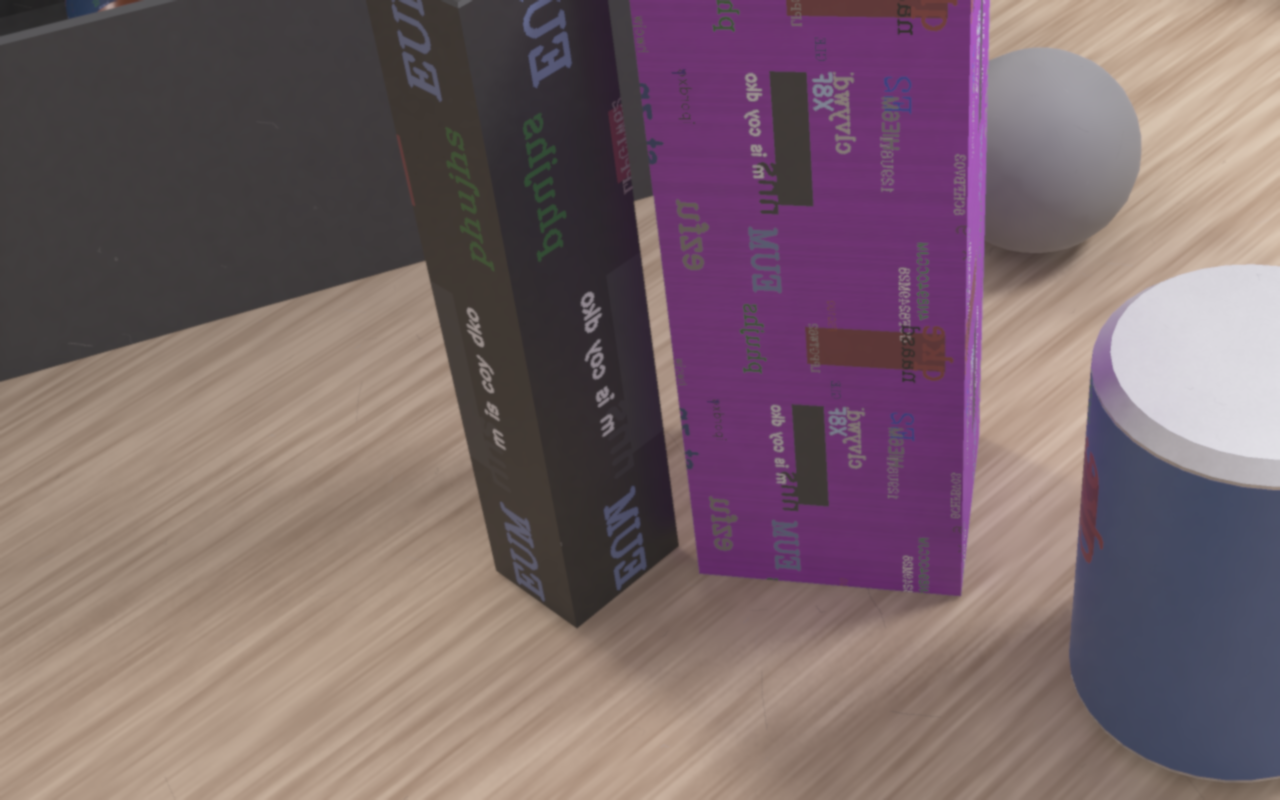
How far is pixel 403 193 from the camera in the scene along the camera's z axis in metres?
0.64

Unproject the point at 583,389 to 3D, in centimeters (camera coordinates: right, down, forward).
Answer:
(-1.4, -0.3, 47.4)

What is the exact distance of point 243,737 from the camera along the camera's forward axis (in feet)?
1.65

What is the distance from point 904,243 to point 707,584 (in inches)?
5.30

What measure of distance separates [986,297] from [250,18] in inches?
9.90

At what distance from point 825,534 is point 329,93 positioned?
22.5 cm

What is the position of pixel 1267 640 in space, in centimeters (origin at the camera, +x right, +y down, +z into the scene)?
(14.2, 5.4, 41.9)

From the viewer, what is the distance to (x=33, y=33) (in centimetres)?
55.9

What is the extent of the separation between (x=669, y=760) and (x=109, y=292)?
26.5 centimetres

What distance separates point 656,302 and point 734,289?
170mm

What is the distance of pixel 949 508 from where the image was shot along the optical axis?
0.49 metres

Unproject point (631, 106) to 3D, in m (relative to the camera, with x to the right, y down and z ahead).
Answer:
(-0.003, -0.102, 0.643)

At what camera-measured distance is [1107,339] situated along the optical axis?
422 mm

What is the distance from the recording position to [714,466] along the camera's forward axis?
1.634ft

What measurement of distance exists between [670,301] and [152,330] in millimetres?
246

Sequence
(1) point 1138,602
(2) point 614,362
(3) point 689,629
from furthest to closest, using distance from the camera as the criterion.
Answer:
1. (3) point 689,629
2. (2) point 614,362
3. (1) point 1138,602

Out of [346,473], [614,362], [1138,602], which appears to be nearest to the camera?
[1138,602]

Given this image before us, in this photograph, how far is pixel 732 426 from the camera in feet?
1.60

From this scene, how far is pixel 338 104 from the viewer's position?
605 mm

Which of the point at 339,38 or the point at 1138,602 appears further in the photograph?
the point at 339,38

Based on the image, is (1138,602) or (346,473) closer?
(1138,602)

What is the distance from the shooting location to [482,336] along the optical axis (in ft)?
1.52
